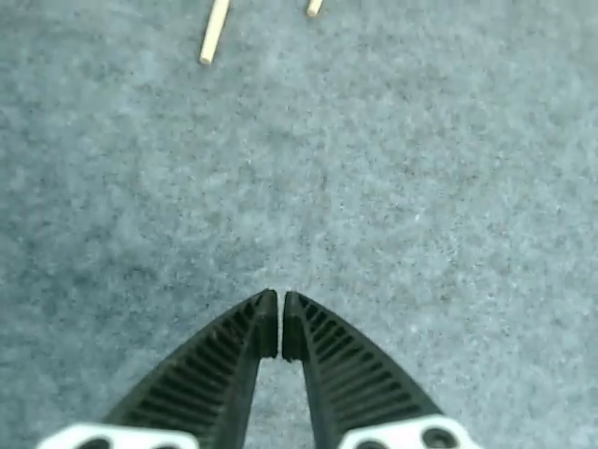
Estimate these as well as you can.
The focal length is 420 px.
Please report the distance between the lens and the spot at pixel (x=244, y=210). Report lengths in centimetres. 17.5 cm
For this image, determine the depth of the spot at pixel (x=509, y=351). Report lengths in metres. 0.175 m
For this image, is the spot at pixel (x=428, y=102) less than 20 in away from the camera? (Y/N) Y
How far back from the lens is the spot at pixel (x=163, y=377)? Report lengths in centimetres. 8.9 cm
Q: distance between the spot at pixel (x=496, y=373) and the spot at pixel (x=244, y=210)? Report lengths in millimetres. 122 mm
